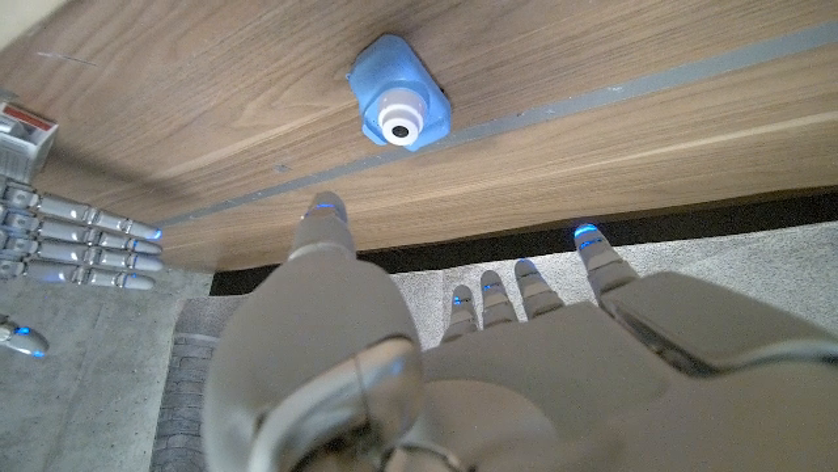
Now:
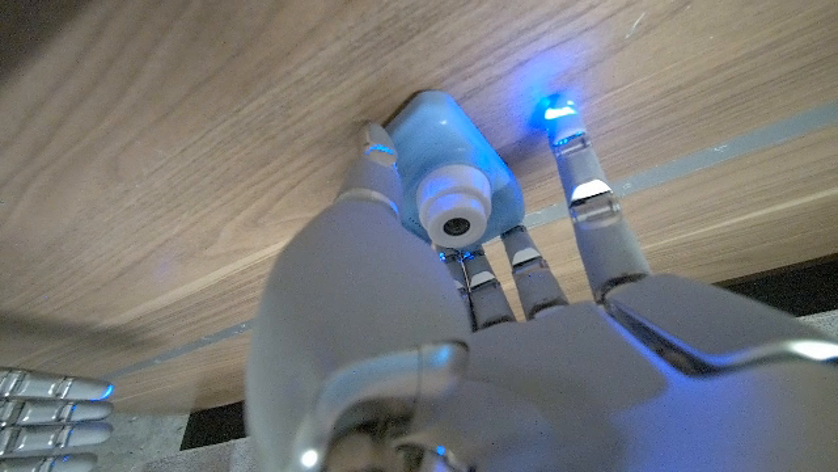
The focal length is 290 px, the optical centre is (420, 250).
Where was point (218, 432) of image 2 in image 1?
[238, 289]
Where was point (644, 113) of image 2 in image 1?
[552, 53]
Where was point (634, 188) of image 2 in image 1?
[556, 114]
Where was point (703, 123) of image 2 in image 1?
[600, 67]
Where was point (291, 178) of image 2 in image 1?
[296, 73]
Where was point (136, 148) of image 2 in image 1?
[190, 36]
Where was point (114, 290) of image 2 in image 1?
[165, 147]
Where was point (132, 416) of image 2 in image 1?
[169, 267]
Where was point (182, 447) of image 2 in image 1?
[211, 294]
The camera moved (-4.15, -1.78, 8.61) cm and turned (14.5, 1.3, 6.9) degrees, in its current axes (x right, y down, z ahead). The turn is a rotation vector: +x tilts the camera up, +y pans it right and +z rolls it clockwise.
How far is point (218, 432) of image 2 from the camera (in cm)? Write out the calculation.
Same point in image 1: (238, 289)
Lens distortion: small, but non-square pixels can throw off triangulation
Depth by eye ≈ 60.9 cm
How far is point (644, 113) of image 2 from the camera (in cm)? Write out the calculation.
Same point in image 1: (552, 53)
Lens distortion: small, but non-square pixels can throw off triangulation
Depth by eye ≈ 15.5 cm
